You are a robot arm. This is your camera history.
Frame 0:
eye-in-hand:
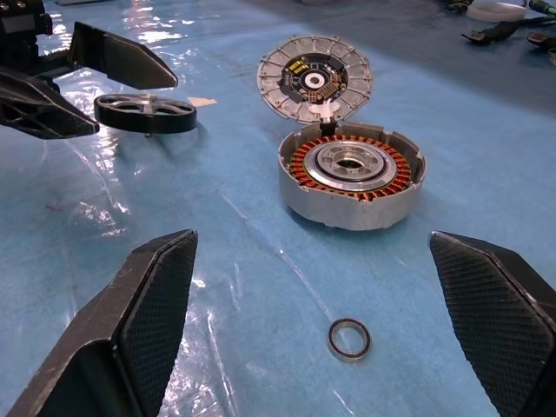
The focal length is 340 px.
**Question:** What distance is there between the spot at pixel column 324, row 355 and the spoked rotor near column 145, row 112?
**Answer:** roughly 8.5 inches

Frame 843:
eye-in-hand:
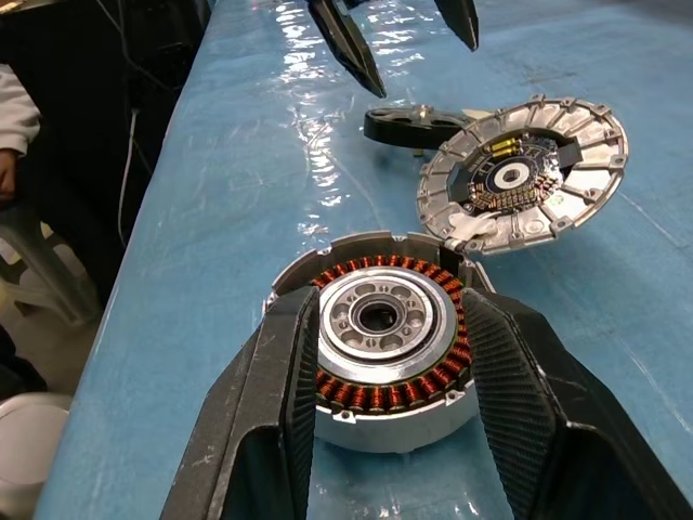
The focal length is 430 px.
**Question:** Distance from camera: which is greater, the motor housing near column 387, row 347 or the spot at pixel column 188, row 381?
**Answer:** the spot at pixel column 188, row 381

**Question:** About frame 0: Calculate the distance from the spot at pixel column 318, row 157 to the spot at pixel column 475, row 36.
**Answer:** roughly 16.0 inches

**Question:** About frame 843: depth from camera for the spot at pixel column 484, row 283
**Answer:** roughly 6.6 inches

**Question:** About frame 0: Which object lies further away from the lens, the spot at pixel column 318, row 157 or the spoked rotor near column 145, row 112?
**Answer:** the spoked rotor near column 145, row 112

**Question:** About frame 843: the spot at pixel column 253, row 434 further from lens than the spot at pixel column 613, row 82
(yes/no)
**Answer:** no

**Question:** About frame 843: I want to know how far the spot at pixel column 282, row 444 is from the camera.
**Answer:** roughly 2.5 inches

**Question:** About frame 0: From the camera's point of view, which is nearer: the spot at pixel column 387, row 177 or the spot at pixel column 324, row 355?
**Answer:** the spot at pixel column 324, row 355

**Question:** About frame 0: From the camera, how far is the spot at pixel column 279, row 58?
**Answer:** roughly 10.2 inches

